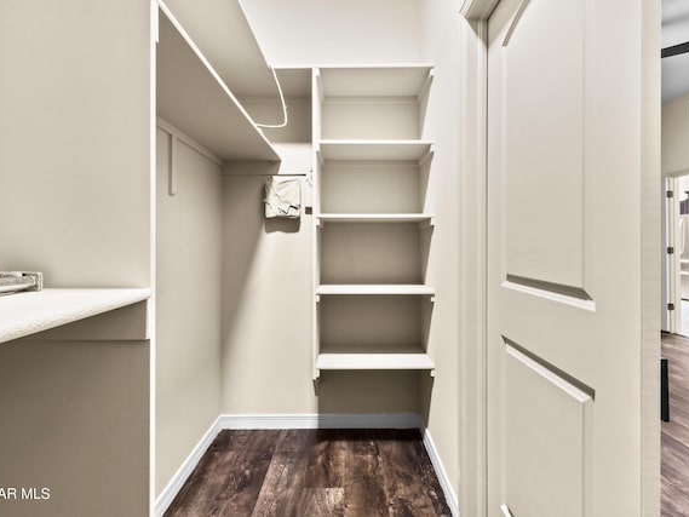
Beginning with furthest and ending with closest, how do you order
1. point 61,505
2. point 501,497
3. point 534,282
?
point 501,497, point 534,282, point 61,505

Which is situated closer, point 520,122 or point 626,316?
point 626,316

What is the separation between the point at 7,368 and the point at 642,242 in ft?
4.07

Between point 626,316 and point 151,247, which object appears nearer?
point 626,316

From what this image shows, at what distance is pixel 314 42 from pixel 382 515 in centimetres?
266

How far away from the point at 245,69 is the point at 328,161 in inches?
27.1

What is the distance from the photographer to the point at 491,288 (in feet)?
3.98

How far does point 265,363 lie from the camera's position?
224 centimetres

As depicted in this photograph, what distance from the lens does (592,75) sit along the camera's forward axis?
688 mm

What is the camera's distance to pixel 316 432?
2.18 m

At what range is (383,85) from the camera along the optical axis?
208 centimetres

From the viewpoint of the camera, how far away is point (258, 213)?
2.24 meters

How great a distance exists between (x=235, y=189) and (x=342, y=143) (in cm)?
79

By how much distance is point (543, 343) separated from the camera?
88 cm

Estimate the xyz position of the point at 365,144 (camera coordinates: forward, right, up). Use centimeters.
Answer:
(190, 12, 63)

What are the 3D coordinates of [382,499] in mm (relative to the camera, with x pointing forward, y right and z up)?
(1590, 175, -1110)

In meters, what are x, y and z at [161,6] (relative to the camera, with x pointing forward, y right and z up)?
(0.78, -0.41, 0.56)

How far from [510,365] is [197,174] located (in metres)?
1.71

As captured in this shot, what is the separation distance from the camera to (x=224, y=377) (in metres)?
2.24

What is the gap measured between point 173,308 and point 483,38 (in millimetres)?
1695

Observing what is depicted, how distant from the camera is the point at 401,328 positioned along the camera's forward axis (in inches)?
88.3

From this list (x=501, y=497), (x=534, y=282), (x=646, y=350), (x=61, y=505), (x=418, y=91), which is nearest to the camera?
(x=646, y=350)

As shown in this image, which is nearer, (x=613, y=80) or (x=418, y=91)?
(x=613, y=80)
